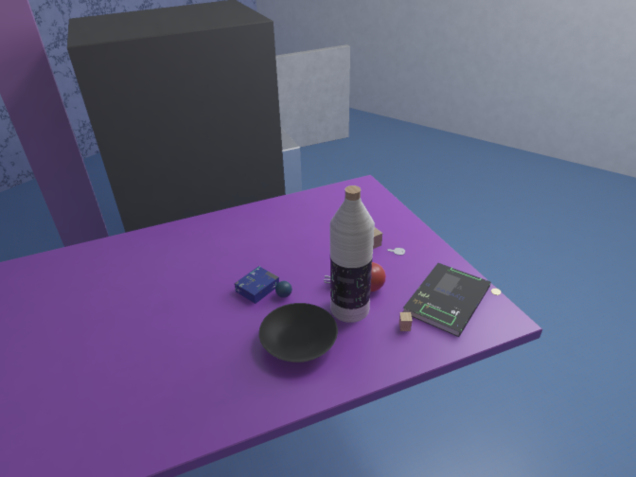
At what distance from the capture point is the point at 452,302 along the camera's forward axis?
1.067 meters

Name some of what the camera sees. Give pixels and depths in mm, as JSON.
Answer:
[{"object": "box", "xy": [256, 284], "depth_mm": 1108}, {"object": "bowl", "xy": [298, 332], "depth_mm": 1016}, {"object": "block", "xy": [405, 321], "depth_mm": 1002}, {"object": "bottle", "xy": [351, 258], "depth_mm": 939}]

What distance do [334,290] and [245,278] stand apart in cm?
23.8

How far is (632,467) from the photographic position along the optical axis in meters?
1.709

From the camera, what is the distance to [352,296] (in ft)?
3.275

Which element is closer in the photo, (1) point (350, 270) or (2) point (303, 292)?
(1) point (350, 270)

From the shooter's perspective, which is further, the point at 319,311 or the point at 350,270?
the point at 319,311

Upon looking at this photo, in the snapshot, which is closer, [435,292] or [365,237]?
[365,237]

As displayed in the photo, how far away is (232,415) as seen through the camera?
2.821ft

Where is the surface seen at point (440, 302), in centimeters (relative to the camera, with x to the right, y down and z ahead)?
(27.3, 14.3, 106.8)

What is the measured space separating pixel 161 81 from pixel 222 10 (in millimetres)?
472

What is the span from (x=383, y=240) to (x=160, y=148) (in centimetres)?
104.0

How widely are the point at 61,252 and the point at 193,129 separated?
778mm

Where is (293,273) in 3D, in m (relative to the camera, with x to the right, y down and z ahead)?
(-0.060, 0.089, 1.180)

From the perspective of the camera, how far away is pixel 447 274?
3.750ft

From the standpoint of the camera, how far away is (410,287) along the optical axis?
1.133 metres

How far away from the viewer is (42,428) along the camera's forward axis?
0.841 meters

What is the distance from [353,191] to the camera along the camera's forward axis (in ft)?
2.918
